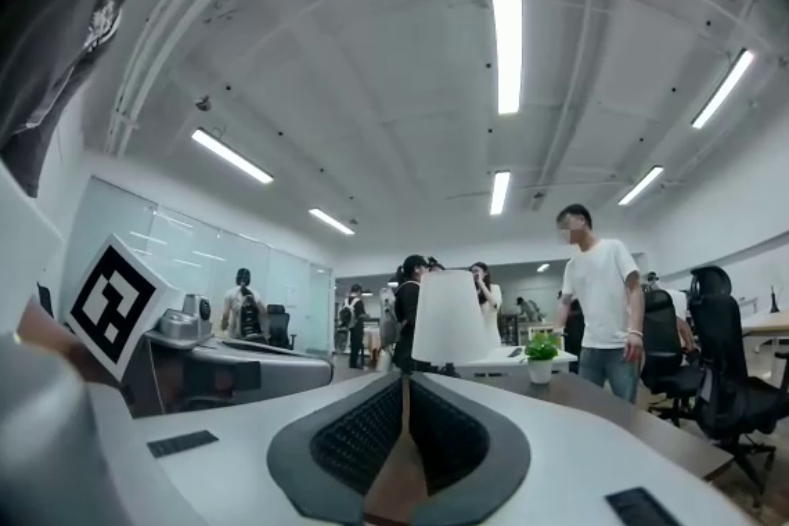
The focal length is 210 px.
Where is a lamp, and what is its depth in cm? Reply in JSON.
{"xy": [450, 334], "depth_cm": 35.7}
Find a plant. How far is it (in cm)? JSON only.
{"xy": [543, 346], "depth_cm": 71.8}
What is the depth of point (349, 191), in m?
4.099
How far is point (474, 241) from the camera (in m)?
4.635
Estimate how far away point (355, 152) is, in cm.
308.5
